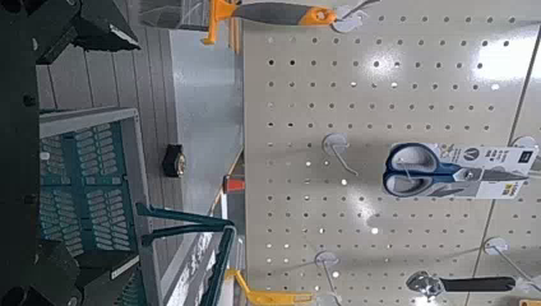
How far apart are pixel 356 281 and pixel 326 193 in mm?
180

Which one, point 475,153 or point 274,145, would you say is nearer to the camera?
point 475,153

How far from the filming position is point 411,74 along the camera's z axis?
38.4cm

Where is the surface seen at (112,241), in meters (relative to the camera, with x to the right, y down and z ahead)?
(-0.209, 0.113, 0.361)

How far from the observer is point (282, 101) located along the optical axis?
395mm

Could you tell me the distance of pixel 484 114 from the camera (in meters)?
0.399

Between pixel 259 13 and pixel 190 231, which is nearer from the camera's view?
pixel 259 13

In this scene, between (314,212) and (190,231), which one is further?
(314,212)

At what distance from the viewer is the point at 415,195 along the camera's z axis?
0.352m

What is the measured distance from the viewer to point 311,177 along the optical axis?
0.428 metres

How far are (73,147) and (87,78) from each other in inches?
7.82

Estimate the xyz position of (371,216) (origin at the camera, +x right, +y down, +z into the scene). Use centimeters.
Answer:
(16.1, 9.7, 44.6)

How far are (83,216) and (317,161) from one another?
324 millimetres

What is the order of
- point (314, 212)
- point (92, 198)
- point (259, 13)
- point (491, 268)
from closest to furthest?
point (259, 13)
point (92, 198)
point (314, 212)
point (491, 268)

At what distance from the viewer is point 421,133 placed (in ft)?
1.337

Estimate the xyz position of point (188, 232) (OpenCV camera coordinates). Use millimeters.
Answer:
(-110, 100, 361)

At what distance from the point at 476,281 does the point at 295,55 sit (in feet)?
1.311

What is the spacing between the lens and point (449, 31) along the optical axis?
36.8cm

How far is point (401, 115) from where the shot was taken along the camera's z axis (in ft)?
1.312

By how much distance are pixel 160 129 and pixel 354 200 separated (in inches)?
22.36

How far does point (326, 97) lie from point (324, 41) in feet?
0.246

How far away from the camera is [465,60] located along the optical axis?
378 millimetres

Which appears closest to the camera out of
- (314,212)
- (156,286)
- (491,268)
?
(156,286)
